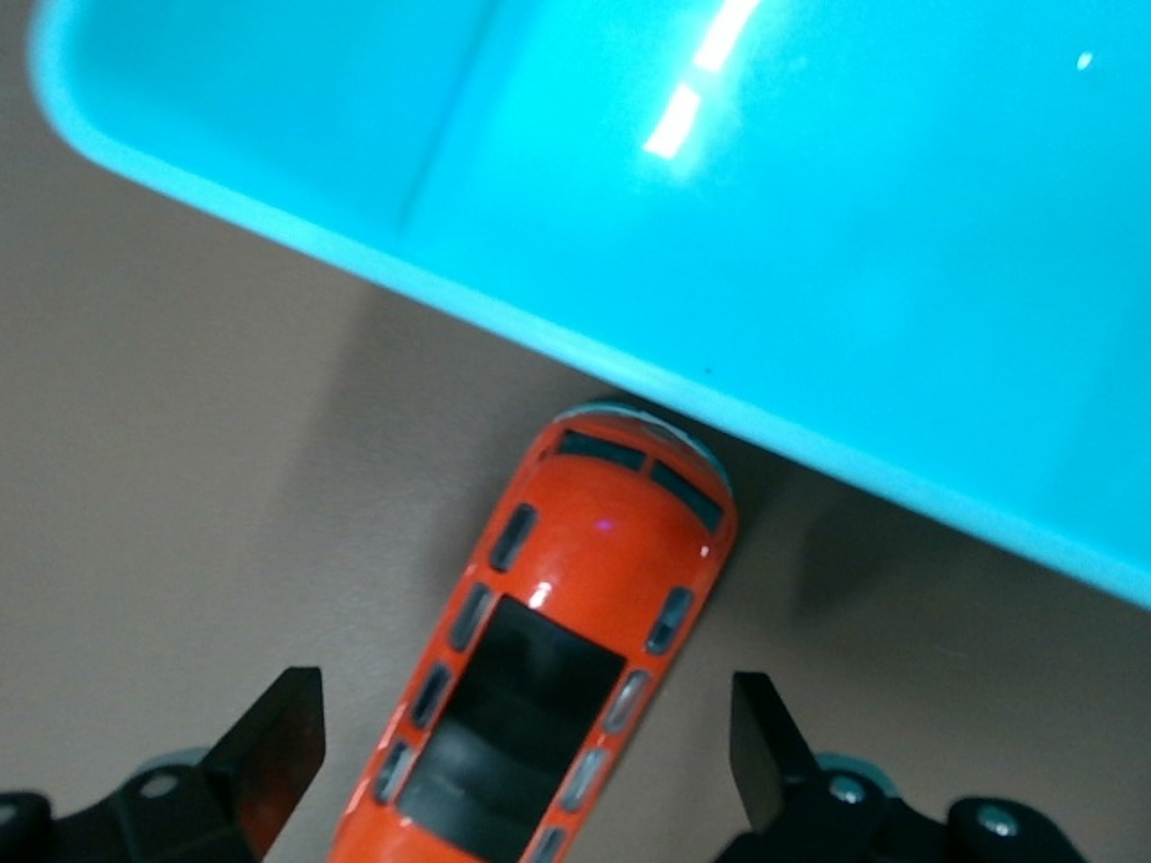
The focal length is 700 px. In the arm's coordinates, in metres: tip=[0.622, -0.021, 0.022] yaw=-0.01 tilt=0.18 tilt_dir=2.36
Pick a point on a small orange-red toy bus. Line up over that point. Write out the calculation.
Small orange-red toy bus: pixel (549, 666)
Where the gripper would land: (533, 687)
Gap right in the image ≈ 0.008 m
Gap up in the image ≈ 0.013 m
Image right, in the arm's axes = (cos(yaw), sin(yaw)) = (cos(-0.01), sin(-0.01)) = (1.000, -0.010)
Image up, in the arm's axes = (-sin(yaw), cos(yaw)) = (0.010, 1.000)
Move = gap right · image right + gap up · image up = 0.008 · (1.000, -0.010) + 0.013 · (0.010, 1.000) = (0.008, 0.013) m
New position = tip + move = (0.622, -0.021) + (0.008, 0.013) = (0.630, -0.008) m
Distance to move = √(0.008² + 0.013²) = 0.015 m
Lined up before the move (within 0.02 m)? 0.015 < 0.02, so yes
